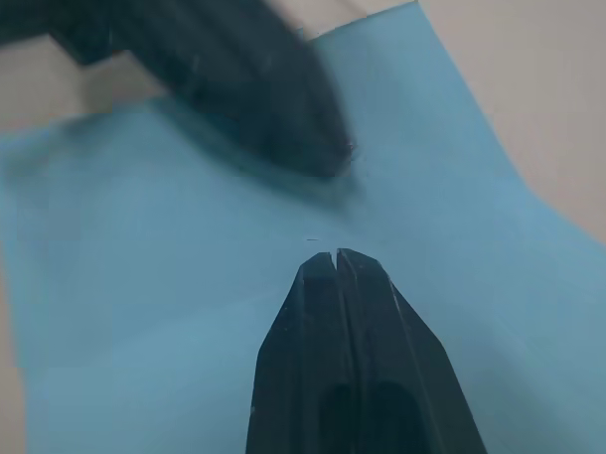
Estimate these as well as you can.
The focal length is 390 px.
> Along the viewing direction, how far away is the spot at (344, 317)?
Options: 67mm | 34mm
67mm
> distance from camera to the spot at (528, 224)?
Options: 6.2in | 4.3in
4.3in
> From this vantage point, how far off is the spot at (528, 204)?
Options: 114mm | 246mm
114mm
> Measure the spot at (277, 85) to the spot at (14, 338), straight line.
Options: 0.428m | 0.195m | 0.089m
0.089m
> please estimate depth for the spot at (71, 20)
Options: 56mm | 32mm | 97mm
97mm
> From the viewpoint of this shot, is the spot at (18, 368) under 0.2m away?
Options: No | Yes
Yes
